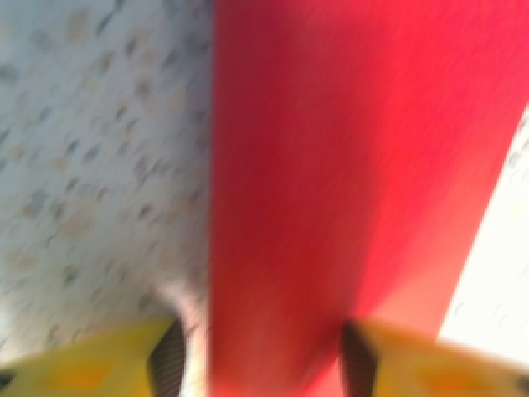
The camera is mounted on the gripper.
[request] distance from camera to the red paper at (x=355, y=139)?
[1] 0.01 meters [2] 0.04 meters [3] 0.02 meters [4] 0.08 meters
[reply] 4
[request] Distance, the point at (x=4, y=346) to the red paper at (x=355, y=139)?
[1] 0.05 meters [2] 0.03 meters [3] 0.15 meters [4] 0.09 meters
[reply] 4
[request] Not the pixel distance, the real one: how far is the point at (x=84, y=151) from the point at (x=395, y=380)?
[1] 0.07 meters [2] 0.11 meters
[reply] 1
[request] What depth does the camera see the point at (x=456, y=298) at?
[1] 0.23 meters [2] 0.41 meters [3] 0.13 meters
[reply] 3
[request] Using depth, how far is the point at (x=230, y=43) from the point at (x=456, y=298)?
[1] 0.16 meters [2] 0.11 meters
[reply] 2
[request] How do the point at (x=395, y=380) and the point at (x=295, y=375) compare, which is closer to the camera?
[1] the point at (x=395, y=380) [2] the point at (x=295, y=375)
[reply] 1
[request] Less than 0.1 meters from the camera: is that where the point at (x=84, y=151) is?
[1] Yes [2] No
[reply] 1
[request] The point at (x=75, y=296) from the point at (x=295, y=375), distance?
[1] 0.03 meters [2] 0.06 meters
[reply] 2
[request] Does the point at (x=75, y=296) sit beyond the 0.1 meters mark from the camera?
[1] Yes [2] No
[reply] 2
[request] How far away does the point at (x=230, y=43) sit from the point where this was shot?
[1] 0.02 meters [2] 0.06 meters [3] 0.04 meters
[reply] 2
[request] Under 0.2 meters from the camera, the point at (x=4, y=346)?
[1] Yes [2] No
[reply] 1
